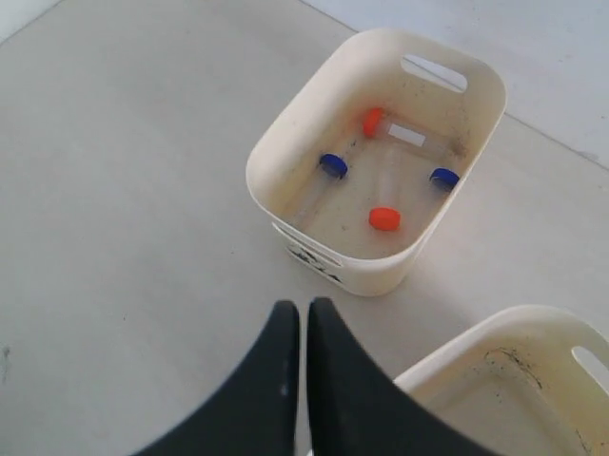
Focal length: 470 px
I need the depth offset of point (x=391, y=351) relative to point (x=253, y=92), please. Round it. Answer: -18 cm
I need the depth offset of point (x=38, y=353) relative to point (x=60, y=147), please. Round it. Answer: -13 cm
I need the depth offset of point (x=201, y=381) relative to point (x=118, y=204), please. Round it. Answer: -11 cm
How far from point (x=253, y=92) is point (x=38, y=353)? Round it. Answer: 42 cm
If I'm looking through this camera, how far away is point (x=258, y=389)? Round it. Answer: 8 cm
